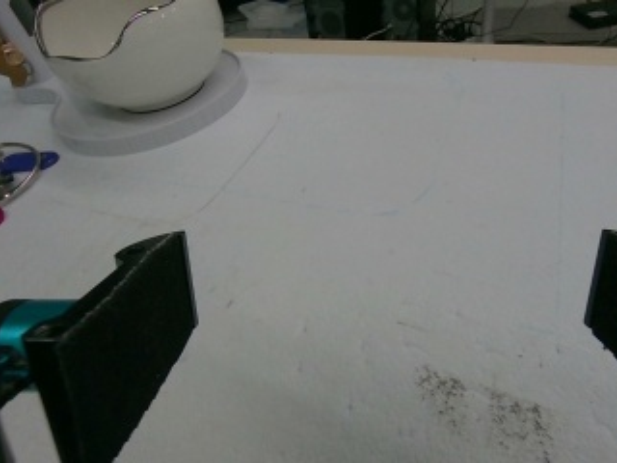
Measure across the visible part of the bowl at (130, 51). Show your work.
Physical span ≈ 12.4 cm
Edges: (45, 55), (218, 55)
Apparent span = 218 - 45 = 173 px
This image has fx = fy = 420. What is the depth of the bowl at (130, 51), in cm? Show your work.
Depth = focal length × physical span / apparent span = 420 × 12.4 / 173 = 30.1 cm
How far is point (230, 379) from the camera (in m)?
0.181
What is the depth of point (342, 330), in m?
0.191
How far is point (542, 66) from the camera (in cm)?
33.5
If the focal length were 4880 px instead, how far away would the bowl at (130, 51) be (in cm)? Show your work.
Depth = focal length × physical span / apparent span = 4880 × 12.4 / 173 = 349.8 cm
